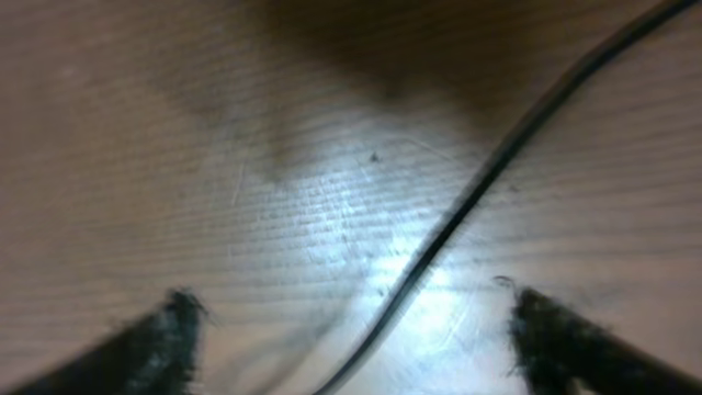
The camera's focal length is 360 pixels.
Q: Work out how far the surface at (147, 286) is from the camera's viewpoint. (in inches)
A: about 6.5 inches
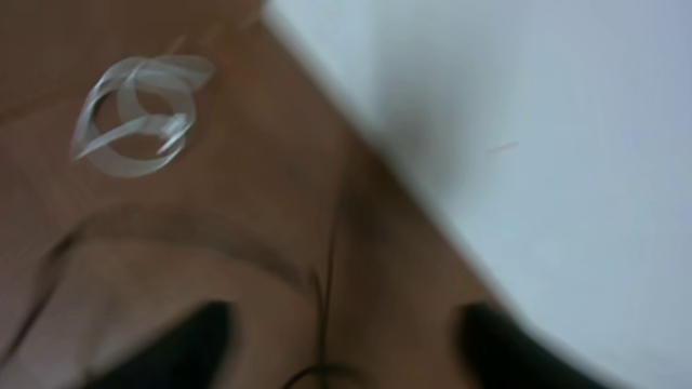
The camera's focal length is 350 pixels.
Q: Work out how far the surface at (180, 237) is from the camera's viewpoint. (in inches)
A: about 15.4 inches
